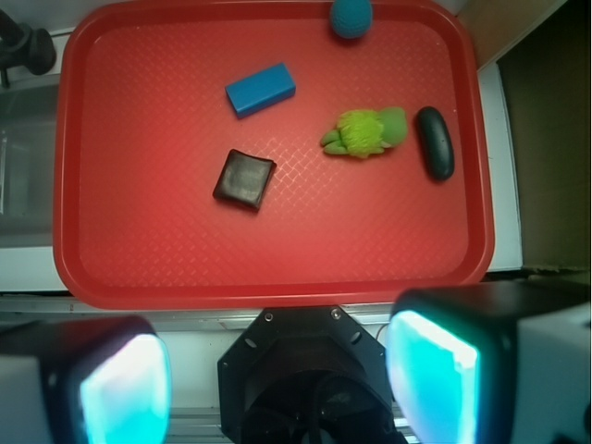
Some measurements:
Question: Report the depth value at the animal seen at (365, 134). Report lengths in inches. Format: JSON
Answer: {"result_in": 10.5}

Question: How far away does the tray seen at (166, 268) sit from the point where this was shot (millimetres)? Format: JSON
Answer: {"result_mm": 283}

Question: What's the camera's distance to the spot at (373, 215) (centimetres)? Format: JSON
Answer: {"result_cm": 29.2}

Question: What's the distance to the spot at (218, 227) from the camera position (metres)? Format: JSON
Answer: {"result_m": 0.287}

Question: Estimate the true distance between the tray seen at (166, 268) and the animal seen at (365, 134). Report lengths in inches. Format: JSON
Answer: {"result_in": 8.6}

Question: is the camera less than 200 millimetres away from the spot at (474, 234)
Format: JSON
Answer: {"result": false}

